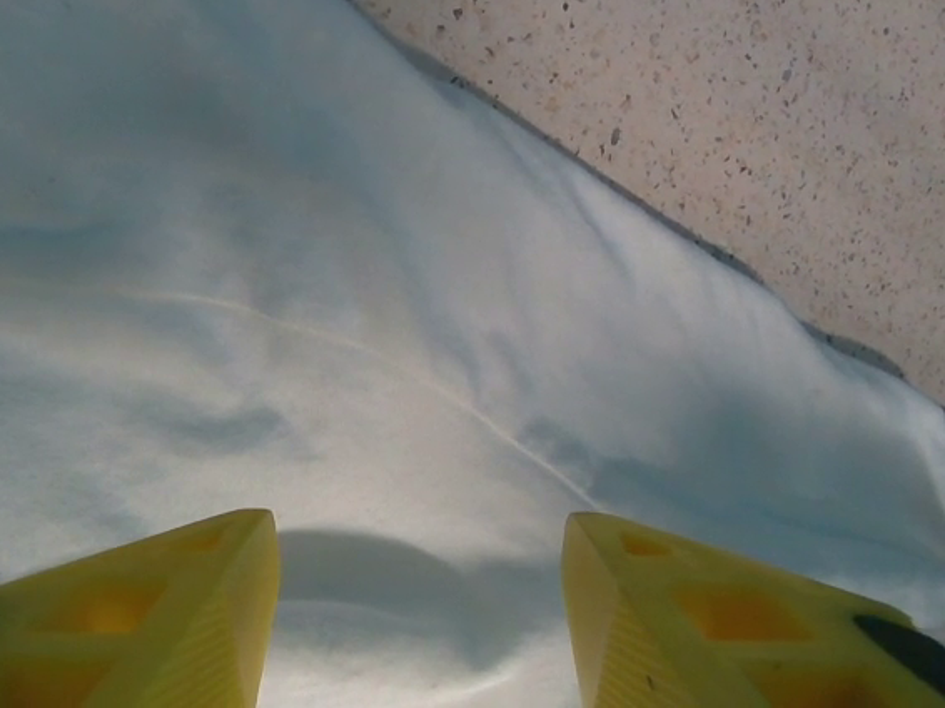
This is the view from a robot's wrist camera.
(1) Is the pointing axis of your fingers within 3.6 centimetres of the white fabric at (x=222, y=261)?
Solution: Nope.
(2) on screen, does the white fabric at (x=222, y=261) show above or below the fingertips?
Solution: Above.
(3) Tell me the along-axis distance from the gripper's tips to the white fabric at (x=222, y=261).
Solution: About 7.2 centimetres.
